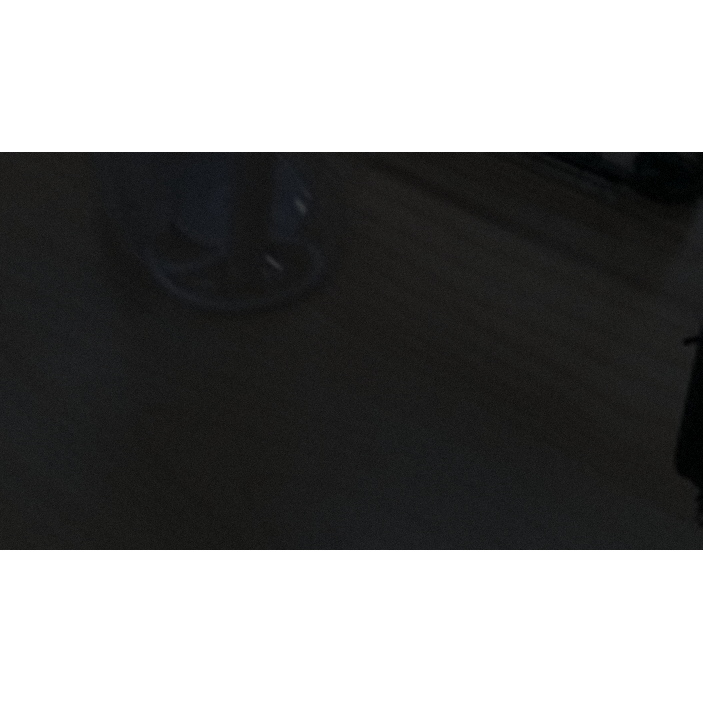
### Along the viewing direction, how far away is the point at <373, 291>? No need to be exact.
8 inches

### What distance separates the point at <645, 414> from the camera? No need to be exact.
8 inches

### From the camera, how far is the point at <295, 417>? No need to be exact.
7 inches

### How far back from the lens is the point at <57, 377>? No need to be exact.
7 inches

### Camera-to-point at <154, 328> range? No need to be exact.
8 inches

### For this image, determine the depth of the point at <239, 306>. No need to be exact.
8 inches

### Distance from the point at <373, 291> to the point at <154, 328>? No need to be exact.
2 inches

